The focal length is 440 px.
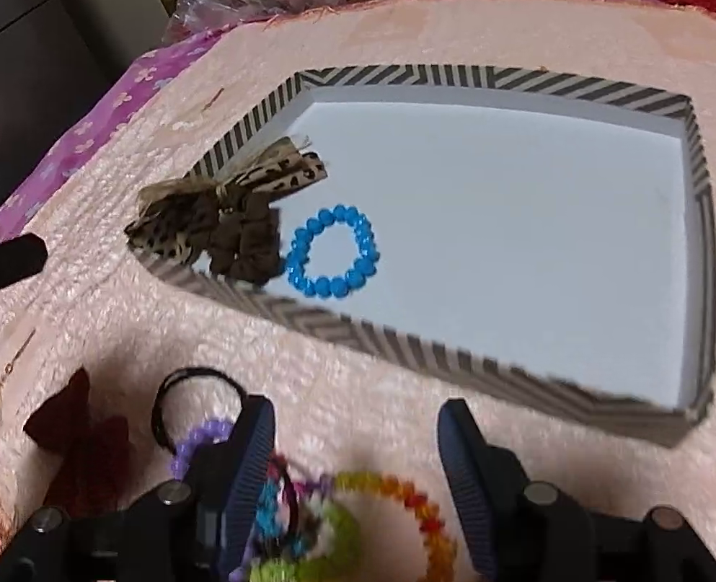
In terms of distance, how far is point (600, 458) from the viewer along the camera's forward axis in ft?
0.487

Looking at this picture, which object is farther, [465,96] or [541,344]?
[465,96]

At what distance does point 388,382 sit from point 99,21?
1.873 m

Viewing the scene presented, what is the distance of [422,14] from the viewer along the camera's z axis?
1.651ft

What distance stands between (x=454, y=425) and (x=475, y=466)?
17 mm

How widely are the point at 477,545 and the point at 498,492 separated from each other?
12 mm

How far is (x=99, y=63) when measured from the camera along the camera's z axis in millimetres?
1385

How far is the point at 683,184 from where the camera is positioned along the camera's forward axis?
0.697 ft

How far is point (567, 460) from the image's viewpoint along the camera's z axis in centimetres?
15.3

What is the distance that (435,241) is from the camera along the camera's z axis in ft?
0.790

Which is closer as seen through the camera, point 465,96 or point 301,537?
point 301,537

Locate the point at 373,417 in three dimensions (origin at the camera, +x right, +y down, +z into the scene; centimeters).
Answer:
(0.7, 5.6, 18.9)

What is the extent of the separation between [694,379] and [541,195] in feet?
0.462

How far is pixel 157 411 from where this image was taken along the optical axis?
0.221 meters

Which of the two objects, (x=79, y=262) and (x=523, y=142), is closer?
(x=523, y=142)

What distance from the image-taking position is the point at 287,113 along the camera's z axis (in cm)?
36.8

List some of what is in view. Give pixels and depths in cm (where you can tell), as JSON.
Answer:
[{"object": "green bead bracelet", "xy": [314, 566]}, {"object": "black hair tie", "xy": [187, 396]}, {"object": "rainbow bead bracelet", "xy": [414, 544]}, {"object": "tray", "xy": [443, 360], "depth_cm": 16.7}, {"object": "leopard-print bow", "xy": [221, 224], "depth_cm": 27.2}, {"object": "purple bracelet", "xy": [185, 453]}]

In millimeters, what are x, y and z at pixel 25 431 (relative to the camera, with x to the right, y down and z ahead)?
(-217, 92, 218)
